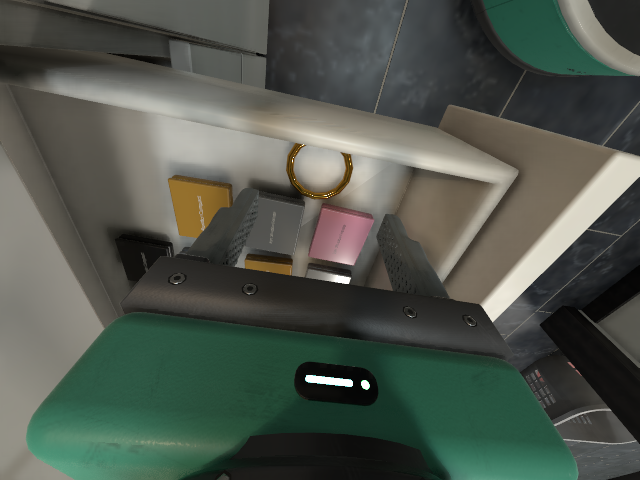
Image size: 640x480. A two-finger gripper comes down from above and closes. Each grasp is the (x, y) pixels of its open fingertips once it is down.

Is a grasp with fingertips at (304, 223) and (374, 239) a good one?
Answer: No

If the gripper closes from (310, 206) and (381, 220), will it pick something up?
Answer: No

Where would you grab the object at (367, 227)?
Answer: [[308, 226], [367, 242]]

